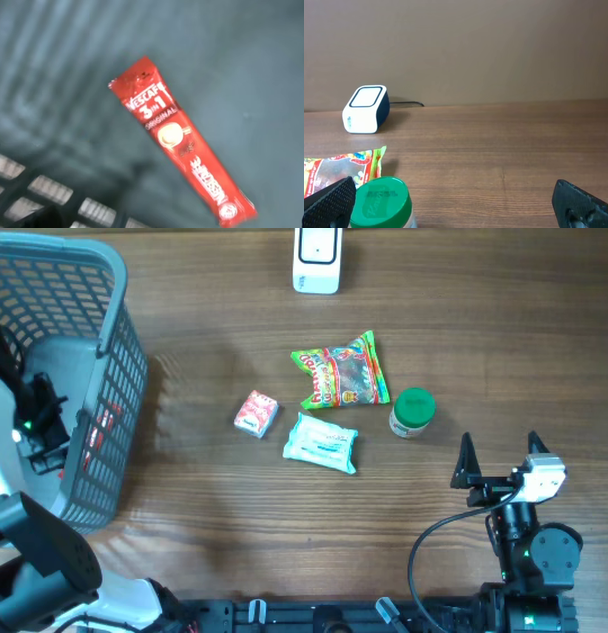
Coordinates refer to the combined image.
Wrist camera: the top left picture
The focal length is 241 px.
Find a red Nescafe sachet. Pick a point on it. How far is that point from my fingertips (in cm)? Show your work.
Where the fingertips would meet: pixel (182, 218), depth ≈ 9.5 cm
Red Nescafe sachet: pixel (180, 140), depth ≈ 17.6 cm
Forward = object depth − fingertip depth = 17.6 − 9.5 = 8.1 cm
Right of the fingertips ≈ -0.2 cm
Down from the fingertips ≈ -2.9 cm
Straight-line distance = √(forward² + right² + down²) = √(8.1² + (-0.2)² + (-2.9)²) = 8.6 cm
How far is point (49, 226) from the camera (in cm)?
8.7
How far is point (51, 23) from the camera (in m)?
0.148
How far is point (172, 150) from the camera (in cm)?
17.8
